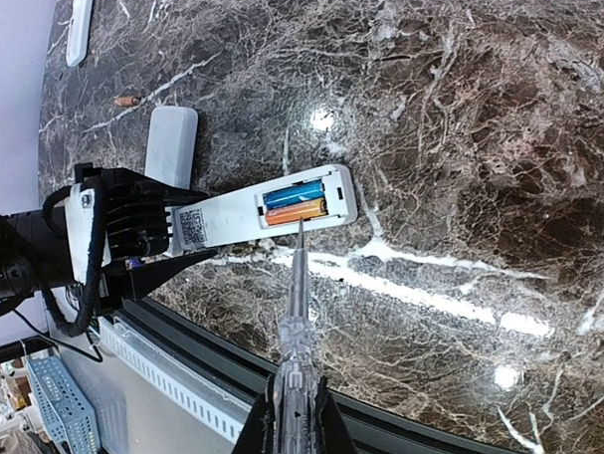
Q1. From where the camera is, is pixel x=350, y=124 the more distant one compared to pixel x=449, y=67?
A1. yes

Q2. What distance is there between pixel x=522, y=327 and pixel x=138, y=413? I need it in centimetres. Tell me briefly.
A2. Somewhere around 49.7 cm.

Q3. Give me the depth of pixel x=138, y=413. I need it in centimetres. Tell me briefly.
A3. Close to 41.3 cm.

Q4. Which one is deeper in the image, pixel x=29, y=441 or pixel x=336, y=188? Answer in a sentence.
A4. Pixel x=29, y=441 is deeper.

Q5. Which object lies further away from the lens, pixel x=522, y=327 or pixel x=454, y=448? Answer in a sentence.
A5. Pixel x=454, y=448 is farther.

Q6. distance from pixel x=29, y=441 to pixel x=449, y=67? I need it in centimetres. Tell me briefly.
A6. Close to 337.8 cm.

